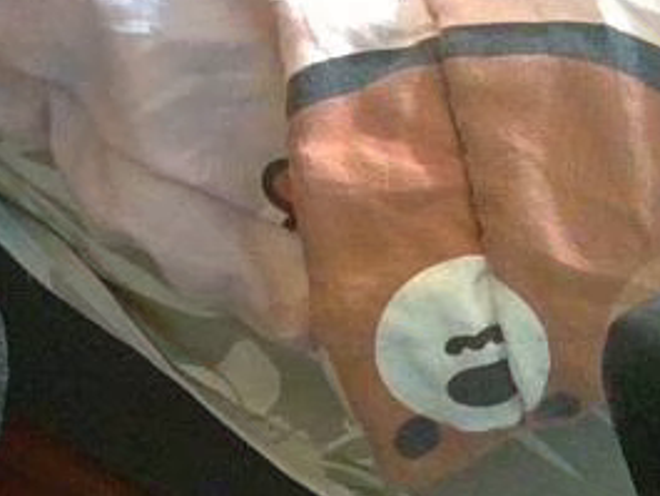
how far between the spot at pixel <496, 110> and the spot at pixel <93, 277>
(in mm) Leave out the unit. 228
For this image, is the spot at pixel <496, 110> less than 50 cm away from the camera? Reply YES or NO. YES
